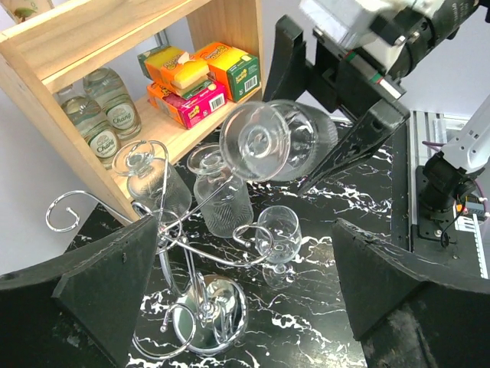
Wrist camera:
1. What side-to-side motion aligns the claw with the rack at pixel (48, 51), in mm?
left by 213
